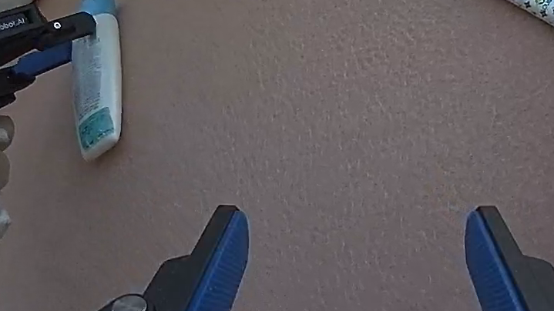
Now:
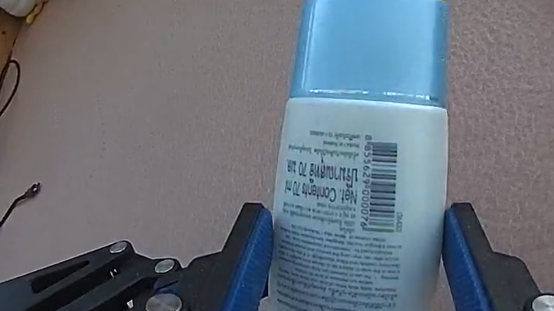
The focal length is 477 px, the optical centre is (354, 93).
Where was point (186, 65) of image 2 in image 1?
[121, 99]
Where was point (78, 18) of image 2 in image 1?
hidden
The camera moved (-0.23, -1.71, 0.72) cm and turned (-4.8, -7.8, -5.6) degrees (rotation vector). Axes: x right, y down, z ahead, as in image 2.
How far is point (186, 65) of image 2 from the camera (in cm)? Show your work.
In image 1: (121, 99)
Lens distortion: too large to triangulate
Depth ≈ 33.1 cm
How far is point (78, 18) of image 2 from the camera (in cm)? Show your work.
In image 1: hidden, so can't triangulate
Depth ≈ 47.1 cm
